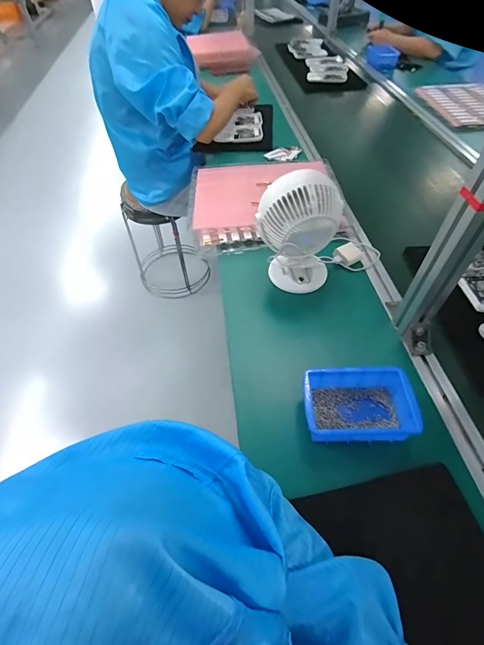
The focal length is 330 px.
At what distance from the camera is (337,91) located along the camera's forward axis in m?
1.362

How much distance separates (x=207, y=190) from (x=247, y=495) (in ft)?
2.497

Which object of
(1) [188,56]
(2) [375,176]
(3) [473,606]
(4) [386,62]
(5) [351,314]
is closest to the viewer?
(3) [473,606]

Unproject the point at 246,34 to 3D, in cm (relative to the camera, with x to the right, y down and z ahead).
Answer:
(2.5, -155.2, 179.0)

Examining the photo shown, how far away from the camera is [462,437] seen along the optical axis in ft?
1.556

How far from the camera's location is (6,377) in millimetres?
2295

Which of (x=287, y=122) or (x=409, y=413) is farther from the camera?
(x=287, y=122)

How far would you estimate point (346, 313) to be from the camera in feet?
2.061

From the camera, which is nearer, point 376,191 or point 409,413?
point 409,413

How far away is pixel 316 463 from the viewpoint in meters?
0.463

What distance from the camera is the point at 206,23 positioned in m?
1.955

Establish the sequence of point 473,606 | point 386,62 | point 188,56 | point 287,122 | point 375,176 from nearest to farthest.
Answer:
point 473,606 < point 188,56 < point 287,122 < point 386,62 < point 375,176

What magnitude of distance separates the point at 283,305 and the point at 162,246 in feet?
4.319

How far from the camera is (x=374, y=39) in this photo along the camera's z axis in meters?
1.614

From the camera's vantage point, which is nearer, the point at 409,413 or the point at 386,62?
the point at 409,413

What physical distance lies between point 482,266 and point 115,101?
104.5 cm

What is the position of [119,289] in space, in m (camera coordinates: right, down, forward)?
(-0.869, -0.238, 2.362)

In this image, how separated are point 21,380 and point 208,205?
2.243 meters

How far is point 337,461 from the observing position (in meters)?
0.463

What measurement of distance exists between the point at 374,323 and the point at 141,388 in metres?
2.054

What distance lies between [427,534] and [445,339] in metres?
0.310

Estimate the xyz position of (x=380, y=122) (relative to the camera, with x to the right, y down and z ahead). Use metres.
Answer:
(0.767, -1.109, 1.839)

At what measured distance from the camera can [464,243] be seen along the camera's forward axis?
1.365 feet
